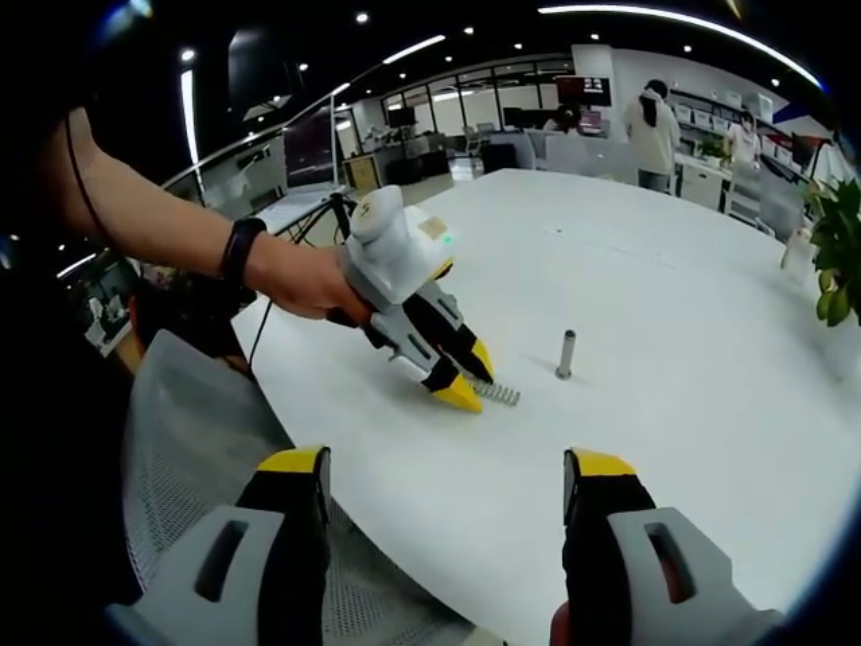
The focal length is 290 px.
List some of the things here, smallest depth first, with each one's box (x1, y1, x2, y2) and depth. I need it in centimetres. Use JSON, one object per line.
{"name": "black wristband", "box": [219, 218, 266, 287], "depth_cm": 19.3}
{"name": "metal cylinder", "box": [556, 330, 576, 380], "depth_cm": 27.0}
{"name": "computer monitor", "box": [283, 104, 335, 192], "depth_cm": 56.4}
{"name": "gray mesh chair", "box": [525, 129, 549, 170], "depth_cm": 181.0}
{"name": "computer monitor", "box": [580, 110, 601, 131], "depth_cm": 219.9}
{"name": "computer monitor", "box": [503, 108, 529, 128], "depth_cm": 402.4}
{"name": "computer monitor", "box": [389, 106, 416, 128], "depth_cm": 414.8}
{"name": "gray mesh chair", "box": [463, 125, 482, 156], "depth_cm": 473.2}

